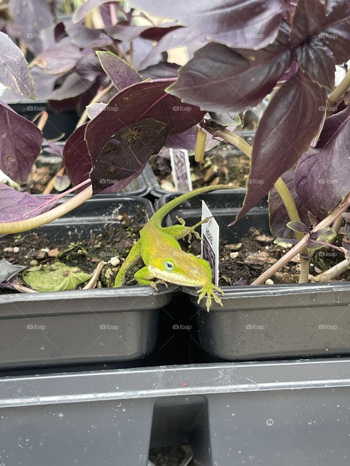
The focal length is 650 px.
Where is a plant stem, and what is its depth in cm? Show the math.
Pixel: (279, 189)
Opposite edges: (228, 129), (307, 280)
Size in pixels = √((307 - 228)² + (280 - 129)²) = 170 px
Physical size ≈ 10.3 cm
Distance from the camera = focal length · physical size / size in pixels = 650 · 10.3 / 170 = 39.4 cm
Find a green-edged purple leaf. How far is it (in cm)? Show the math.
Pixel: (283, 135)
Opposite edges: (237, 219), (310, 81)
Size in pixels = √((310 - 237)² + (219 - 81)²) = 156 px
Physical size ≈ 7.9 cm
Distance from the camera = focal length · physical size / size in pixels = 650 · 7.9 / 156 = 32.9 cm
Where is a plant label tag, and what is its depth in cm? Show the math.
Pixel: (210, 242)
Opposite edges: (203, 200), (216, 285)
Size in pixels = √((216 - 203)² + (285 - 200)²) = 86 px
Physical size ≈ 5.5 cm
Distance from the camera = focal length · physical size / size in pixels = 650 · 5.5 / 86 = 41.6 cm
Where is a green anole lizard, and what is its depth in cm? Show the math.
Pixel: (170, 253)
Opposite edges: (169, 201), (171, 282)
Size in pixels = √((171 - 169)² + (282 - 201)²) = 81 px
Physical size ≈ 5.4 cm
Distance from the camera = focal length · physical size / size in pixels = 650 · 5.4 / 81 = 43.3 cm
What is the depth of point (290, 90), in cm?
33.4
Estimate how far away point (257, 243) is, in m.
0.499
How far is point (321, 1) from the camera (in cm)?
31.3
